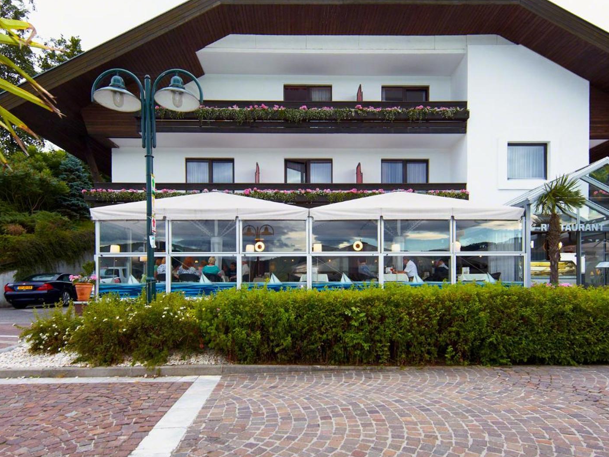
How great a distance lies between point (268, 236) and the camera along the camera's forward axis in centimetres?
1058

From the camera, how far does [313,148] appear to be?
53.9 ft

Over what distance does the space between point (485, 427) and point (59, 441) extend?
3945 mm

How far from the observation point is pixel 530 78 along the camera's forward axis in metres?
15.6

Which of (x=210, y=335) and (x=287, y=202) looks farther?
(x=287, y=202)

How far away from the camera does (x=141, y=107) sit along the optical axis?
702cm

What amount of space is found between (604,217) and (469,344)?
31.3 ft

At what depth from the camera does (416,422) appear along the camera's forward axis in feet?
10.8

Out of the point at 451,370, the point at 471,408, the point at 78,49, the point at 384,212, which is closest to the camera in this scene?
the point at 471,408

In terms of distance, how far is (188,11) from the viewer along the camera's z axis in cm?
1448

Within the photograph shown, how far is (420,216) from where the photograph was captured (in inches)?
367

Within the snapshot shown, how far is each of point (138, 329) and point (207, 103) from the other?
491 inches

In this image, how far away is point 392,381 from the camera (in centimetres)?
449

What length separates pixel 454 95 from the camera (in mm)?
16854

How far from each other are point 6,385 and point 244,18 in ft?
50.3

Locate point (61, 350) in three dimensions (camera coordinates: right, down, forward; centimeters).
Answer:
(-411, 208, 576)

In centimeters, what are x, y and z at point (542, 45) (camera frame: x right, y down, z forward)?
(1017, -774, 1521)

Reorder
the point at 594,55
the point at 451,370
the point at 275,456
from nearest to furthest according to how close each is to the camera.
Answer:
the point at 275,456 < the point at 451,370 < the point at 594,55

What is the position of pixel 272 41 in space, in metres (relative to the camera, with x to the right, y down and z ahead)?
(-1.42, -8.32, 16.13)

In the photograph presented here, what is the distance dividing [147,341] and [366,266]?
6.91 meters

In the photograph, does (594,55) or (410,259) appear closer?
(410,259)

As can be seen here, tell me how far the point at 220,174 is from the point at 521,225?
40.6 feet

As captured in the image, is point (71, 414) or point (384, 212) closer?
point (71, 414)
